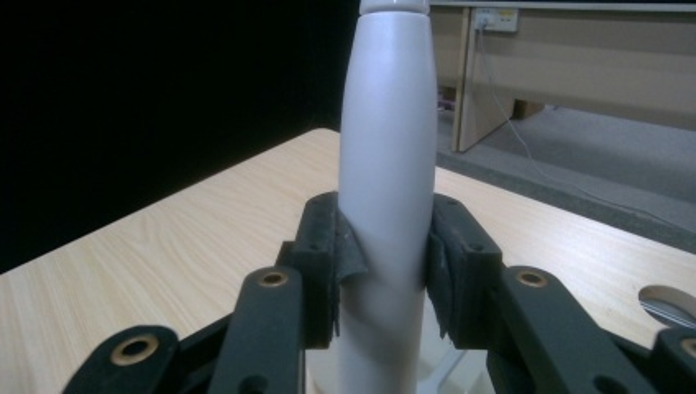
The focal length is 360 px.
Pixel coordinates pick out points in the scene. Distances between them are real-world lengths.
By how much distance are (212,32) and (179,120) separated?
0.637 feet

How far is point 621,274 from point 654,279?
25 mm

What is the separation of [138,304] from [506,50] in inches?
63.90

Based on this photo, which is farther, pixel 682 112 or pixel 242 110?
pixel 682 112

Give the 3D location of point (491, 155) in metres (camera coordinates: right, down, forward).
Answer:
(0.742, -0.214, 1.831)

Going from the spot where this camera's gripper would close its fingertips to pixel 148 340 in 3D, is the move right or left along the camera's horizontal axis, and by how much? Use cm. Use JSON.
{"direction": "left", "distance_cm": 4.2}

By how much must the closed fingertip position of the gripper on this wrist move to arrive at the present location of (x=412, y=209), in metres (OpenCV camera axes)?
(0.007, -0.003, -0.025)

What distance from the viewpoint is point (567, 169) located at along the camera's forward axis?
166.1 centimetres

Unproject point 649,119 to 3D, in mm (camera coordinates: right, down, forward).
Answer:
(1101, -283, 1291)

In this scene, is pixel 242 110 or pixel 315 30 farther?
pixel 315 30

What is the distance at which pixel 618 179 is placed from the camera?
1567 millimetres

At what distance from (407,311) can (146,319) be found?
0.327 m

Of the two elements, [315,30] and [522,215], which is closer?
[522,215]

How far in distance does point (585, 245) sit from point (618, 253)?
28mm

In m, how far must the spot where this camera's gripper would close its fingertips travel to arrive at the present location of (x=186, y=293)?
0.311

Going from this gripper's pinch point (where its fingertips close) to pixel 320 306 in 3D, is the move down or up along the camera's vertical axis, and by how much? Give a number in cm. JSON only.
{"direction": "down", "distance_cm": 1.7}

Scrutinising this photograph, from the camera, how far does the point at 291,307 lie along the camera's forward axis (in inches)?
2.43

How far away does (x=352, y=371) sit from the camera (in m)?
0.103

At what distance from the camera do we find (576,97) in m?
1.409

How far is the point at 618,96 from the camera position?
131.5cm

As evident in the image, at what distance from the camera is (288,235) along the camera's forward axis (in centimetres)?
41.3

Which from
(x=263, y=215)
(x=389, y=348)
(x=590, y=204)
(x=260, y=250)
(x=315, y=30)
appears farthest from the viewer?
(x=590, y=204)

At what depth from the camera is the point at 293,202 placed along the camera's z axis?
0.467 metres

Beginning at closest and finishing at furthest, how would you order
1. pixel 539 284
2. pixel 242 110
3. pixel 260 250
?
pixel 539 284, pixel 260 250, pixel 242 110

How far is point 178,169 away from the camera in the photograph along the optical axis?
0.764m

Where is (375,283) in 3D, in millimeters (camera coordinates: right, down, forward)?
(7, 22, 91)

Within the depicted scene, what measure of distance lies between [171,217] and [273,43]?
550 mm
